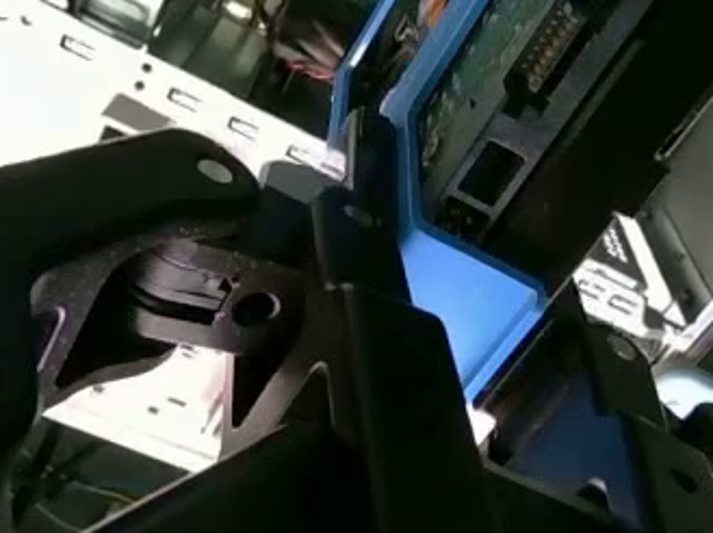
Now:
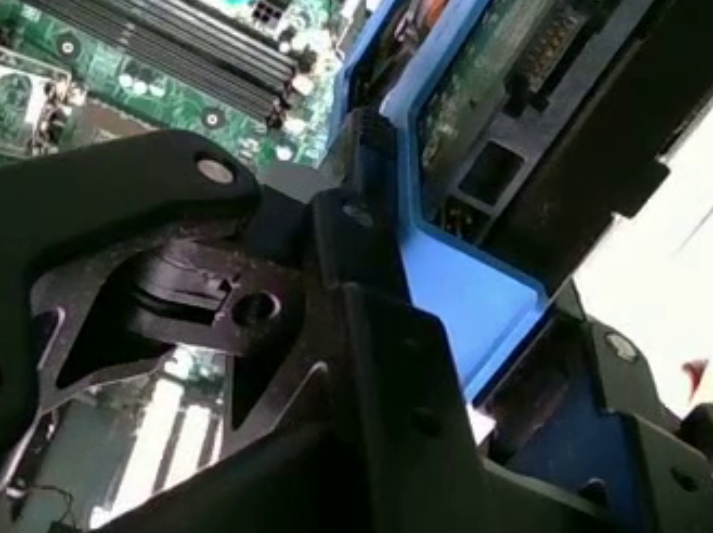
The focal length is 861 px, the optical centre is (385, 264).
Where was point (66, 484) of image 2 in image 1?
hidden
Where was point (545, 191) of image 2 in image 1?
moved
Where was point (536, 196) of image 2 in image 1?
moved
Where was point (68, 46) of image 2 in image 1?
out of view
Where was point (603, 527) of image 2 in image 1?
on the gripper
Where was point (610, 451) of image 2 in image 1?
on the gripper
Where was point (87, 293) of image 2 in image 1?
on the gripper
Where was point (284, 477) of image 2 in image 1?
on the gripper
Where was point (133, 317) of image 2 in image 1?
on the gripper
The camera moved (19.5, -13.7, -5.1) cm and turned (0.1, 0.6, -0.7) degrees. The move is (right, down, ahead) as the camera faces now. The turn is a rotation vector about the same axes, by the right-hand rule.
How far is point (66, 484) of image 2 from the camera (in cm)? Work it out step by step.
In image 1: hidden, so can't triangulate
Depth by eye: about 40.8 cm
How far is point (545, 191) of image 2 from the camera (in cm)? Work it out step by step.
In image 1: it moved, so can't triangulate
Depth by eye: about 13.1 cm
